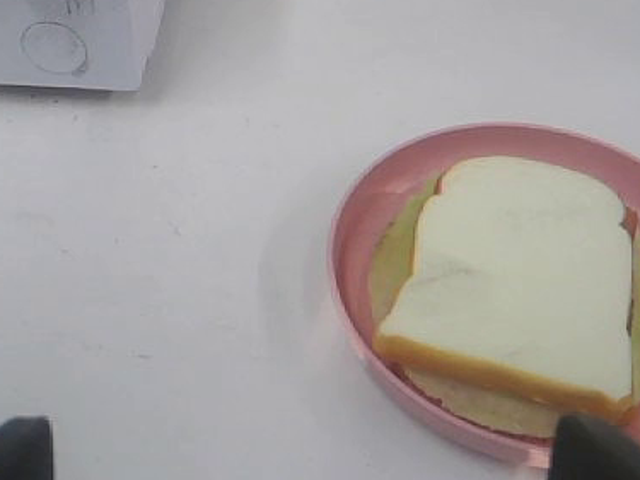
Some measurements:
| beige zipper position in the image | No beige zipper visible. |
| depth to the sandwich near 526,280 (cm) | 40 |
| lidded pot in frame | False. |
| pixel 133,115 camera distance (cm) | 53 |
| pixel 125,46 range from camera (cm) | 49 |
